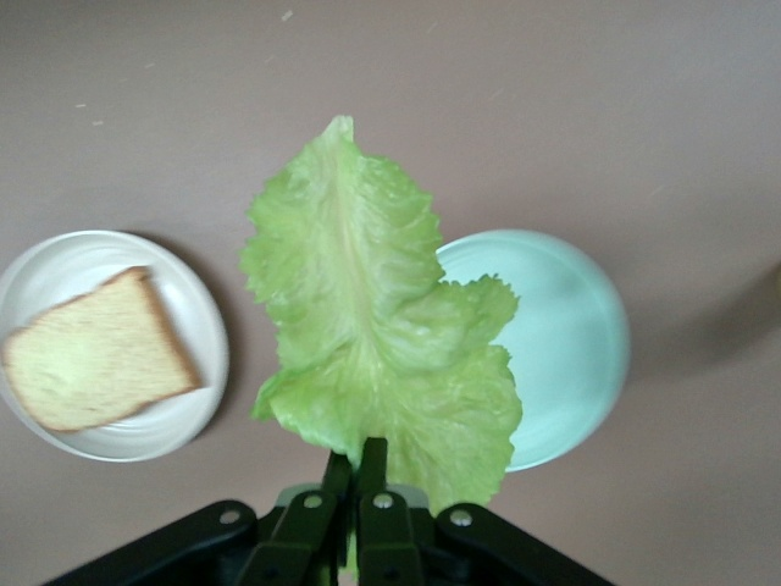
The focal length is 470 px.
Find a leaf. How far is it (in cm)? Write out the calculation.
Position in the image: (366, 341)
Edge pixels: (248, 212), (506, 471)
Span in pixels = √((506 − 248)² + (471 − 212)²) = 366 px
Real span ≈ 12.3 cm
Depth = focal length × real span / span in pixels = 470 × 12.3 / 366 = 15.8 cm
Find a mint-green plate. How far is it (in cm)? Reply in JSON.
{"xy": [563, 354], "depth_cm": 39.5}
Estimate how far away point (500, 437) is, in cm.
16.2
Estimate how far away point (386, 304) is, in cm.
14.5
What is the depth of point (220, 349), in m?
0.389
